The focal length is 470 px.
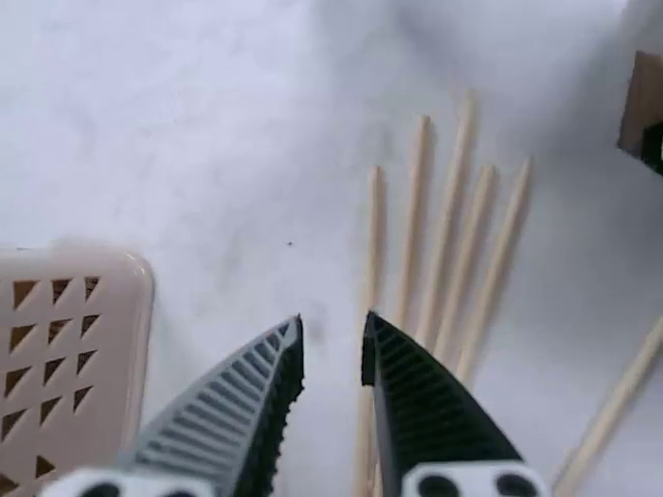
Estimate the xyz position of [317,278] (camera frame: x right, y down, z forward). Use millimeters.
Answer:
(-7, 12, 206)

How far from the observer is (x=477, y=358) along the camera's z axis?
18.2 centimetres

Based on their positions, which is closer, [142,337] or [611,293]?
[611,293]

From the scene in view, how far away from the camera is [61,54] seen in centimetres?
26.1

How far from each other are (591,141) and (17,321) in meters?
0.214

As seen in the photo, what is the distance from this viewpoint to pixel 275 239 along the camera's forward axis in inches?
8.39

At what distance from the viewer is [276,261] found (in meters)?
0.213

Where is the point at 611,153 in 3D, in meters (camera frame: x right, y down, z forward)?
(0.098, -0.034, 0.165)

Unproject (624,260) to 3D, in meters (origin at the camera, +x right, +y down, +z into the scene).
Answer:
(0.102, 0.003, 0.164)

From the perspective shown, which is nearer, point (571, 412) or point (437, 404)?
point (437, 404)

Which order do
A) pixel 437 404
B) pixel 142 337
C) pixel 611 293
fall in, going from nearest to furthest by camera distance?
pixel 437 404 < pixel 611 293 < pixel 142 337

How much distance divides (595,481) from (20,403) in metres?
0.211

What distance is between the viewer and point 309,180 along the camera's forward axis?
0.679 ft

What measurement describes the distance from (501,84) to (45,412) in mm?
216

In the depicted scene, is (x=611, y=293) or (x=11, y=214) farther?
(x=11, y=214)

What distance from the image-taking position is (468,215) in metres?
0.183

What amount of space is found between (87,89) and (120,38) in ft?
0.107

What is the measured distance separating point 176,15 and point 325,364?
188 mm

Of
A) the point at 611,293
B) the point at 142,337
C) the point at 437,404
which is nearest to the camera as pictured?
the point at 437,404

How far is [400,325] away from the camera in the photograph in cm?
19.3

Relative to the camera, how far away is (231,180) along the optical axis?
0.221 meters

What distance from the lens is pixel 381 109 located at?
19.5 centimetres
